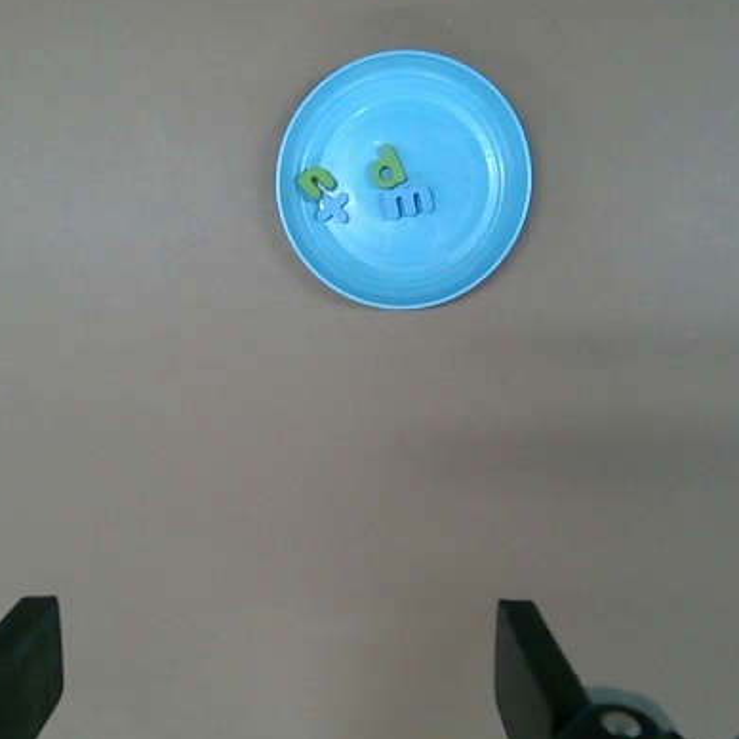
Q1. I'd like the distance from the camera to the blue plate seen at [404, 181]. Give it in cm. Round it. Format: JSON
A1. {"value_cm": 59}

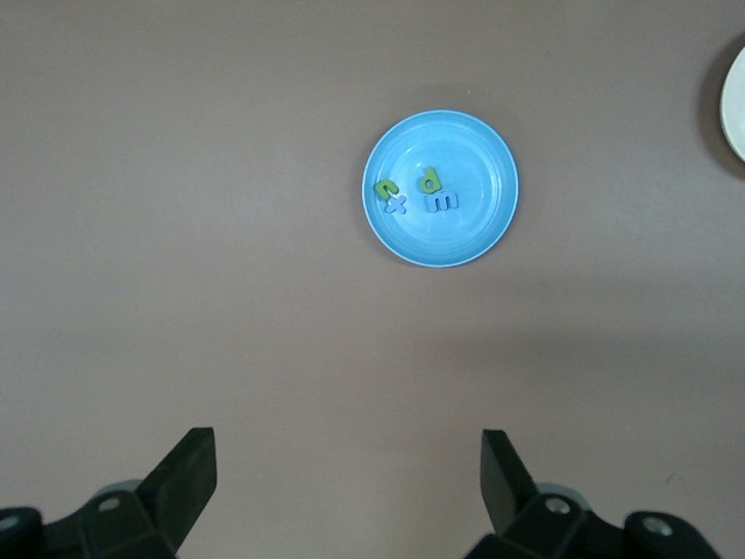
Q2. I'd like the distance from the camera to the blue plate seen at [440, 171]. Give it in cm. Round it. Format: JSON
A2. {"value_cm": 59}

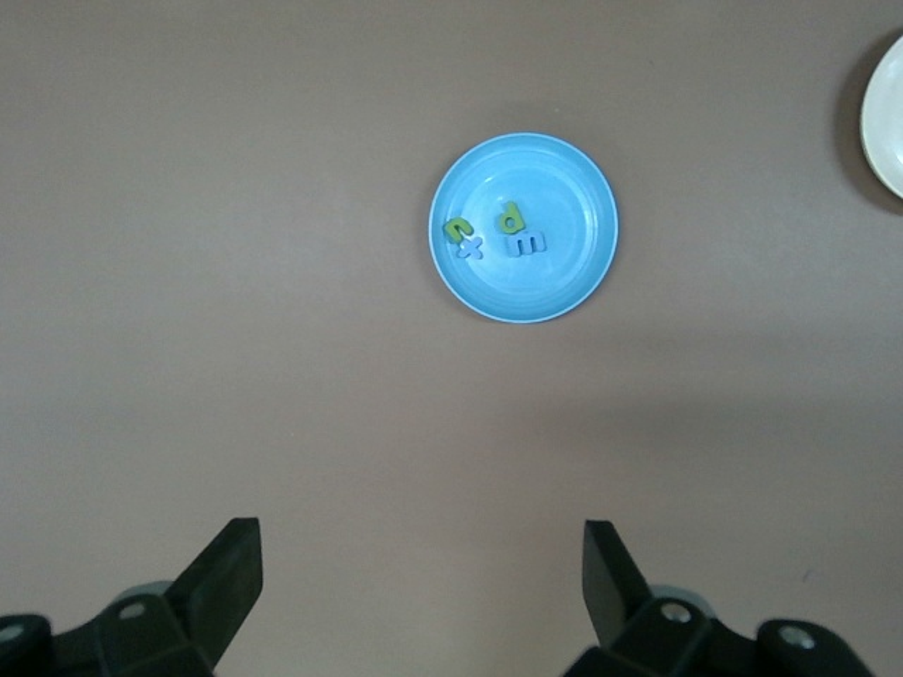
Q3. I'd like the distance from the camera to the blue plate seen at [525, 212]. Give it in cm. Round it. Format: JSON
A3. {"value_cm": 59}

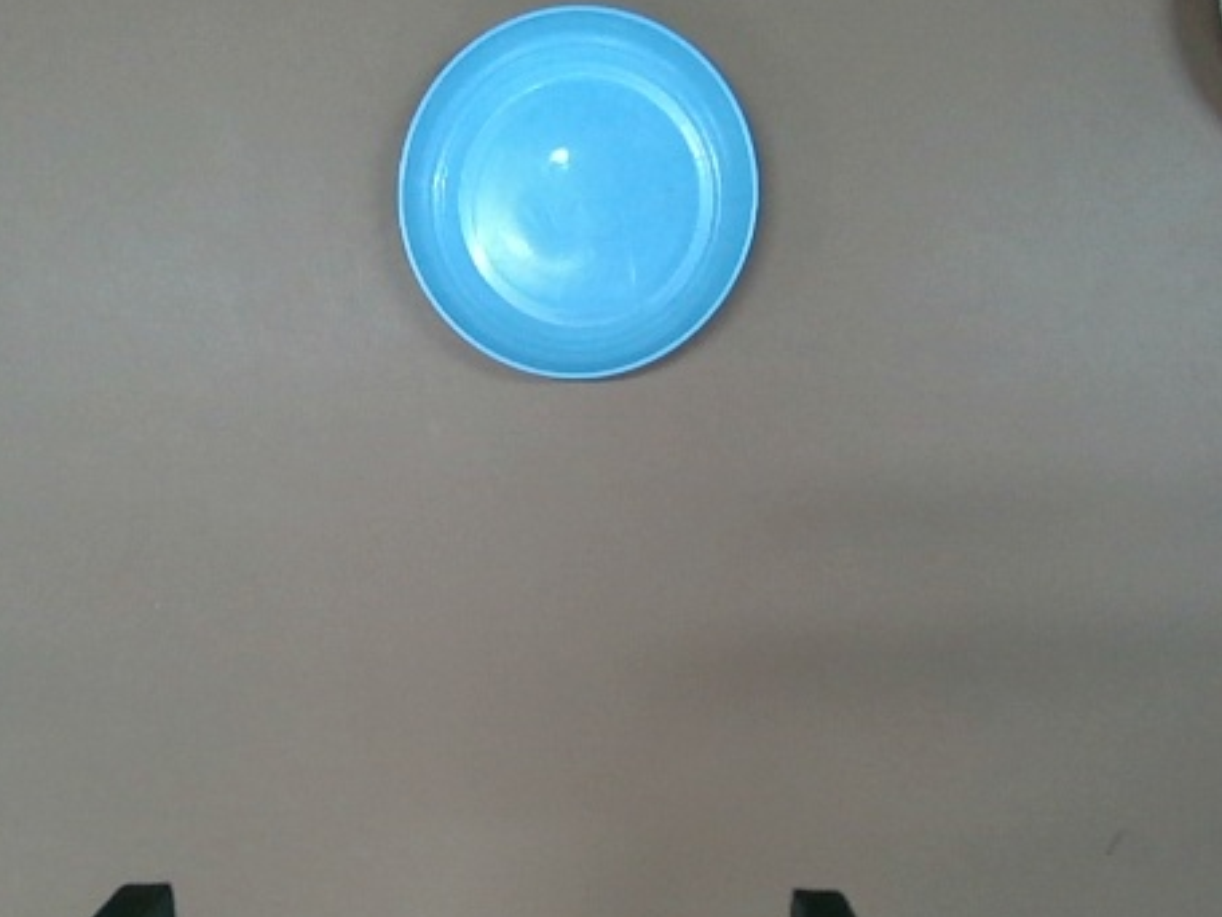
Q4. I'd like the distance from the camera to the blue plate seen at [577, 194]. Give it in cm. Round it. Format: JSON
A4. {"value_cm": 59}

